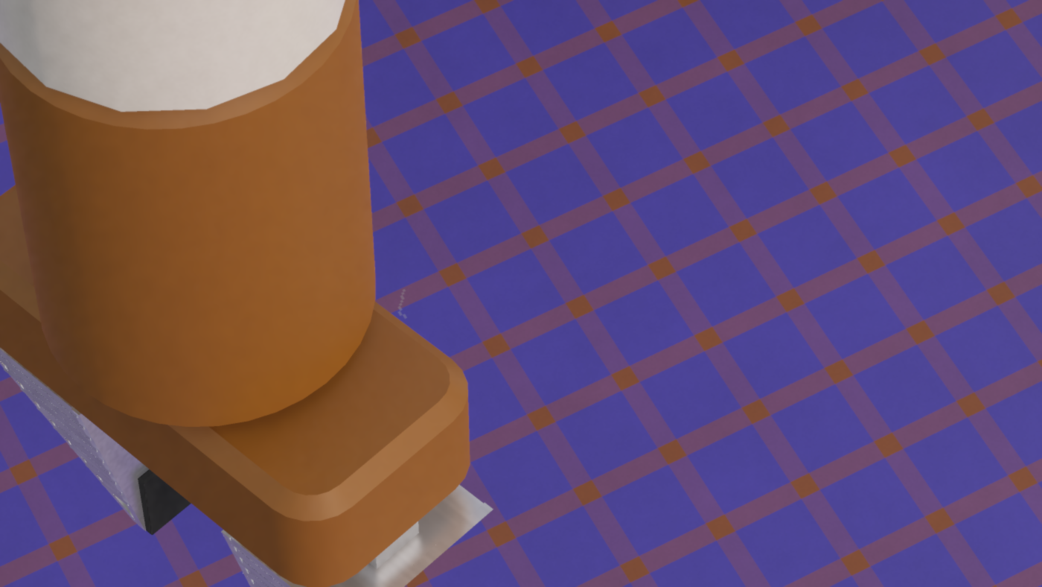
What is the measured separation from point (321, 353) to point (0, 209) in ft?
0.235

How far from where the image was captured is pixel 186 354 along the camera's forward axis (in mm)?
543

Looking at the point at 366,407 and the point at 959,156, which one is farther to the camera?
the point at 959,156

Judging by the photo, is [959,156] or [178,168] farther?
[959,156]

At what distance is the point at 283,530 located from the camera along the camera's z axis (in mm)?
558

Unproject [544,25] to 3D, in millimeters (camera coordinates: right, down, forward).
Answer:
(7, -79, 1000)

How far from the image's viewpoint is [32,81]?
1.660 feet

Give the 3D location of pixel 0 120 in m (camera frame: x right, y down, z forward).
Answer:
(-0.151, -0.050, 0.985)

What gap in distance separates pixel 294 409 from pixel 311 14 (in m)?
0.088

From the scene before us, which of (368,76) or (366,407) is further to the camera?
(368,76)

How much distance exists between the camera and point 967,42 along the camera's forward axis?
0.994 meters

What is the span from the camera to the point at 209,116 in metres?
0.502

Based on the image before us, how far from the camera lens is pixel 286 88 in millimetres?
505

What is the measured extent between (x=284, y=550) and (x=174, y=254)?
0.064 m

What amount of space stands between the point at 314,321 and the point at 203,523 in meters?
0.374

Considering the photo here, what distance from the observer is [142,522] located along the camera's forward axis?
2.104ft

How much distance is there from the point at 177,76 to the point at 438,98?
0.494m

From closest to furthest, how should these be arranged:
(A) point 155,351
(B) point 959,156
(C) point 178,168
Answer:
1. (C) point 178,168
2. (A) point 155,351
3. (B) point 959,156

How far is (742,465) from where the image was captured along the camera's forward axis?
0.922m

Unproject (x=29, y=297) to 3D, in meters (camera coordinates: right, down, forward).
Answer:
(-0.084, 0.001, 0.581)

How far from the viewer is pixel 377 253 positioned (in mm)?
959

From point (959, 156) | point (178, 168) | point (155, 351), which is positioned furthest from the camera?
point (959, 156)

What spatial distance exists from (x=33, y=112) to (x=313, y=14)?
0.150ft
